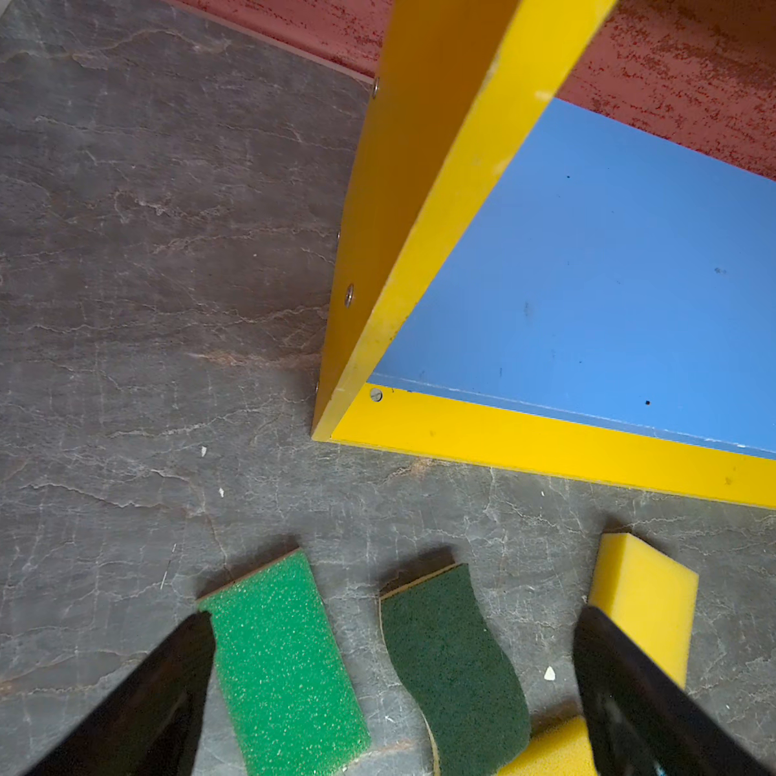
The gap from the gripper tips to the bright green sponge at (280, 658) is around 20.3 centimetres.
